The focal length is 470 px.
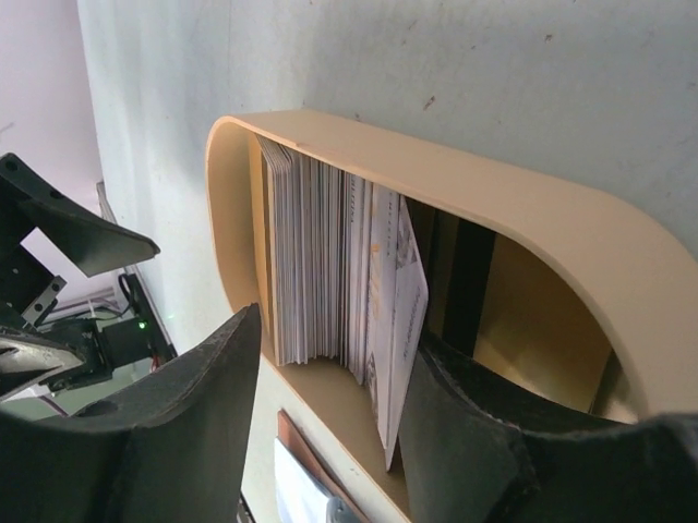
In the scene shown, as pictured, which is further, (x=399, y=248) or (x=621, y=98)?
(x=399, y=248)

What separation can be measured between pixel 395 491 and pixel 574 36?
0.437 ft

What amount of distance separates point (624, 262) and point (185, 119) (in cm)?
32.3

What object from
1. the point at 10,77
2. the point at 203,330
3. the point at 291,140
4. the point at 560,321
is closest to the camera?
the point at 560,321

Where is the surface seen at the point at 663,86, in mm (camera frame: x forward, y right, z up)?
(98, 64, 36)

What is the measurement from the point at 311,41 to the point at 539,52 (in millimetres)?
105

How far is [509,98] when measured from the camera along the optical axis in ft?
0.415

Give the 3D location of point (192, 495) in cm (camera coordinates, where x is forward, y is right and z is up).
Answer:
(7.3, -2.5, -3.7)

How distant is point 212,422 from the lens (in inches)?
3.35

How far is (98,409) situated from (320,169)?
4.49 inches

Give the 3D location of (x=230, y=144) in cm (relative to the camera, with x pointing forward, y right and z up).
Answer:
(19.2, -4.9, 4.8)

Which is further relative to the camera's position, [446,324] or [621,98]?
[446,324]

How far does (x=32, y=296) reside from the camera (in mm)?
314

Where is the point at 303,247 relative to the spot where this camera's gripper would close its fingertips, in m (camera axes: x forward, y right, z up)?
(0.027, -0.009, 0.022)

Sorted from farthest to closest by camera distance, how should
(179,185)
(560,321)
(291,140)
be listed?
(179,185) > (291,140) > (560,321)

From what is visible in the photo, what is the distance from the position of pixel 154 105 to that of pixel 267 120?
28.3cm

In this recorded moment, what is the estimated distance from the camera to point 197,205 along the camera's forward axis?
37.1 centimetres

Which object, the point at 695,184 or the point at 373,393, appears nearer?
the point at 695,184

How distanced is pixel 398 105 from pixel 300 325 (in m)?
0.091

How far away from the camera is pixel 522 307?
0.129 meters

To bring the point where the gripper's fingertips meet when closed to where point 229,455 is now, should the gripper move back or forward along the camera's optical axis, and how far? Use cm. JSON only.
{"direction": "back", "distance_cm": 4.9}

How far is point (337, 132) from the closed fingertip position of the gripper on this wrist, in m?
0.061

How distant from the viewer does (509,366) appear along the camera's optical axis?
13.8 cm

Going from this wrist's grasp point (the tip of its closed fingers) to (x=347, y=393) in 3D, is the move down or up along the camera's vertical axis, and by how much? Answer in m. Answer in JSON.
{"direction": "down", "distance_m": 0.034}

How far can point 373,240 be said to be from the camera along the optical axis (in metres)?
0.148

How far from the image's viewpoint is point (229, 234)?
0.216m

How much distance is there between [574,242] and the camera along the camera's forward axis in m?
0.088
